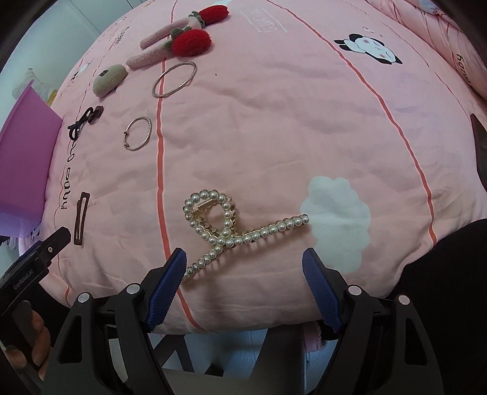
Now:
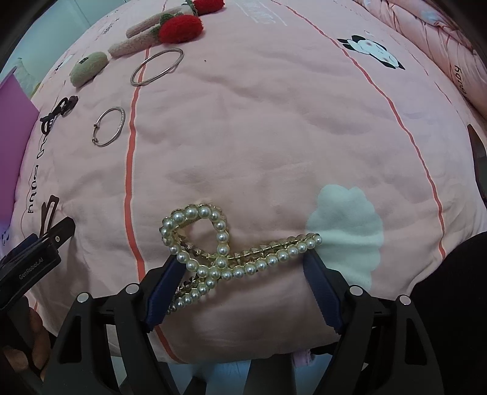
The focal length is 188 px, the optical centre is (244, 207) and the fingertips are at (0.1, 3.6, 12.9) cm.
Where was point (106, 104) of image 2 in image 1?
[133, 114]
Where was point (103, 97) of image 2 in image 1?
[128, 107]
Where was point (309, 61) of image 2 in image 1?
[307, 68]
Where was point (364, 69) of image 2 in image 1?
[358, 69]
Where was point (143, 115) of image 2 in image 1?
[168, 124]
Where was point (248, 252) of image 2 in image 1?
[253, 229]
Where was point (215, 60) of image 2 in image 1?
[225, 73]
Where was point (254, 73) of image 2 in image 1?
[258, 84]
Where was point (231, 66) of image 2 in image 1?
[239, 79]
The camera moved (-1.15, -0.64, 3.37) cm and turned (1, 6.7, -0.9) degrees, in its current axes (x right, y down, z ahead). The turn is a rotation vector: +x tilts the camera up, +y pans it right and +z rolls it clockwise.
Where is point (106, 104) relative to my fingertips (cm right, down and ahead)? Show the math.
Same point in image 1: (133, 114)
Lens distortion: too large to triangulate
Depth: about 14.8 cm
Right of the camera: about -16.0 cm
Down from the camera: about -12.0 cm
Offset = (right, down, depth) - fingertips = (-16.0, -12.0, 14.8) - (0.1, 3.6, 12.9) = (-16.1, -15.6, 1.9) cm
Between the fingers? no
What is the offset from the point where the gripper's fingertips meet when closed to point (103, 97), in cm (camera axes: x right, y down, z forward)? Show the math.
Same point in image 1: (128, 107)
Lens distortion: too large to triangulate
Depth: about 15.3 cm
Right of the camera: about -17.8 cm
Down from the camera: about -13.9 cm
Offset = (right, down, depth) - fingertips = (-17.8, -13.9, 15.3) - (0.1, 3.6, 12.9) = (-17.9, -17.5, 2.4) cm
Between the fingers? no
